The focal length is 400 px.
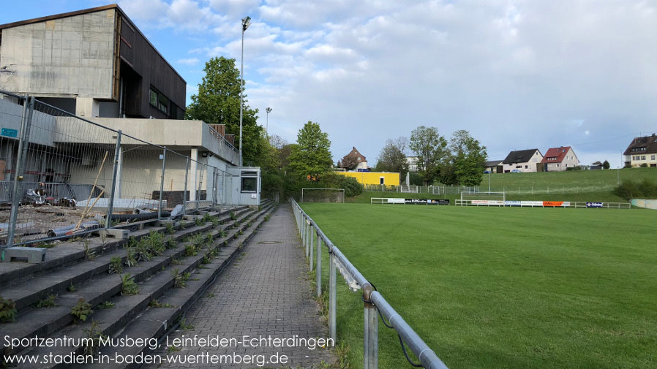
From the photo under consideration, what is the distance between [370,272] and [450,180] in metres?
68.7

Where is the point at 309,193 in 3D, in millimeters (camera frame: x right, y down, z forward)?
(-2639, 1195, 54125)

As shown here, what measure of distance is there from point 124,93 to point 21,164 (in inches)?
941

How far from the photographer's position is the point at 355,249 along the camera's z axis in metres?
11.2

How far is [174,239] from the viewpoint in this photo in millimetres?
8172

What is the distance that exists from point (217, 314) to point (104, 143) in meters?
3.39

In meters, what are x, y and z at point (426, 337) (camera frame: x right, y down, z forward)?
(1.07, 1.69, 4.37)

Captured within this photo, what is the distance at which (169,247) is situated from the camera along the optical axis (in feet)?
25.6

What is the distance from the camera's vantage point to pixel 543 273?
8.11 meters

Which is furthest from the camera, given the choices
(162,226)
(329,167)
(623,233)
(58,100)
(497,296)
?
(329,167)

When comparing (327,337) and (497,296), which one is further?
(497,296)

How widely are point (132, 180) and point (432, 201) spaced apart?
52.8 metres

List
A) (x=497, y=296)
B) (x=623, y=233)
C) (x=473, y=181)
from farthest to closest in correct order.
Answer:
(x=473, y=181), (x=623, y=233), (x=497, y=296)

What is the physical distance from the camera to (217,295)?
20.3 feet

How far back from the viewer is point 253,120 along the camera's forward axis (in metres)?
37.0

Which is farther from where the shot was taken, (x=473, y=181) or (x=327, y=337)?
(x=473, y=181)

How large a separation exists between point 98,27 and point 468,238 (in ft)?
71.7

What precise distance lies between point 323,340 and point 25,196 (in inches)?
155

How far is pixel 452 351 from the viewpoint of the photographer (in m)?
4.00

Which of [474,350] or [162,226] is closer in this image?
[474,350]

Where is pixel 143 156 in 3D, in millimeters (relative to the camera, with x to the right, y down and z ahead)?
(-4667, -718, 10008)

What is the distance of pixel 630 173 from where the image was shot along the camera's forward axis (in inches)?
3027

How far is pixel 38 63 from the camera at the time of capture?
21.7 meters
